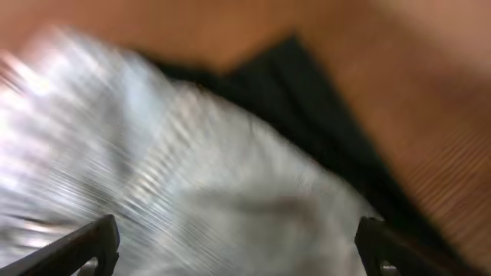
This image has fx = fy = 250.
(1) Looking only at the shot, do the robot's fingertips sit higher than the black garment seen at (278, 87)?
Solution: no
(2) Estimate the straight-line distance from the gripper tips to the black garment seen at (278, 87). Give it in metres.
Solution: 0.140
